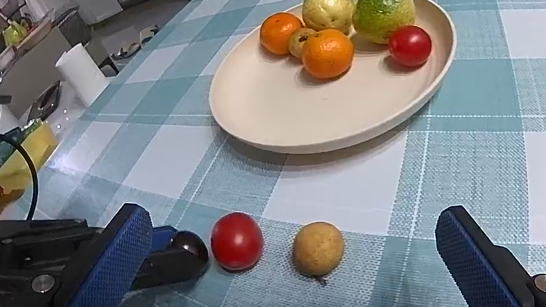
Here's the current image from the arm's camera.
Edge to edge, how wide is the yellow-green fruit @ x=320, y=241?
I'd estimate 1.0 inches.
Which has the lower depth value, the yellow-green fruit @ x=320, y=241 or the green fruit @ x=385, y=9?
Looks like the yellow-green fruit.
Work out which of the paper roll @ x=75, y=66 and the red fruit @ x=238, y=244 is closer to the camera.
The red fruit is nearer.
